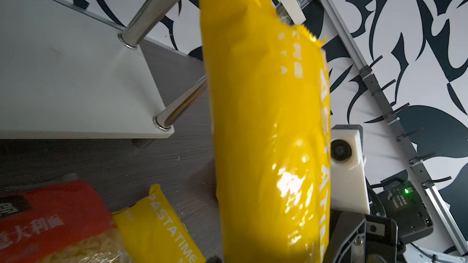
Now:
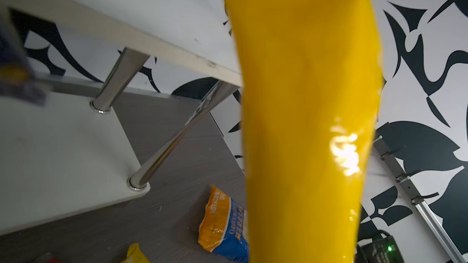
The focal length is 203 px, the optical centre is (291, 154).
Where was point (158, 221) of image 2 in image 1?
[176, 170]
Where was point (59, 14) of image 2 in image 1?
out of view
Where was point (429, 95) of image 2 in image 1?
[450, 82]
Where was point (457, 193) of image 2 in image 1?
[467, 180]
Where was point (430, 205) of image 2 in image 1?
[440, 191]
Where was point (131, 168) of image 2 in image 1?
[156, 107]
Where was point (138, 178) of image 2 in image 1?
[163, 118]
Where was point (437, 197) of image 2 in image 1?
[449, 182]
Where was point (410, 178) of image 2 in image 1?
[423, 162]
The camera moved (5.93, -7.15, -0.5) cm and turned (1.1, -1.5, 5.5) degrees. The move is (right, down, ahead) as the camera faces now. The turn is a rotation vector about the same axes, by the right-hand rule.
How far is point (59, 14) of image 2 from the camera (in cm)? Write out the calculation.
Match in image 1: out of view, so can't triangulate
Depth ≈ 10.5 cm
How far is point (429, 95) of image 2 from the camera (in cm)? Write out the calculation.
Match in image 1: (450, 82)
Lens distortion: small
With the camera's turn undone = (450, 82) rotated by (-1.1, 1.5, -5.5) degrees = (450, 70)
Disparity in y = 70 − 95 = -25 px
Pixels from centre = 70 − 154 = -84 px
Depth = (focal length × move down − pixels from centre × move ahead) / disparity = (203 × (-7.15) − (-84) × (-0.5)) / (-25) = (-1451.45 − 42) / (-25) = -1493.45 / (-25) = 59.7 cm
